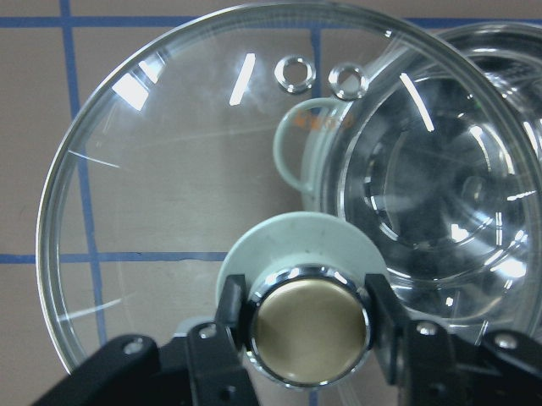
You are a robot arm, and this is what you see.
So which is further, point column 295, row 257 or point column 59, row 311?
point column 59, row 311
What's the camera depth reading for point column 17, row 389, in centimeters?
45.9
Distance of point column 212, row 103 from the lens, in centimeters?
35.5
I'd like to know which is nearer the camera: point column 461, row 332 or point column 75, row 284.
point column 461, row 332
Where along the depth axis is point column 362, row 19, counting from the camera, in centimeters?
18.5
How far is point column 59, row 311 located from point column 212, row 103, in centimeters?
22.0
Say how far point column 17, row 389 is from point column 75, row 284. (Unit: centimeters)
17.3
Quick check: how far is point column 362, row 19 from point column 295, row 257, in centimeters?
11.7
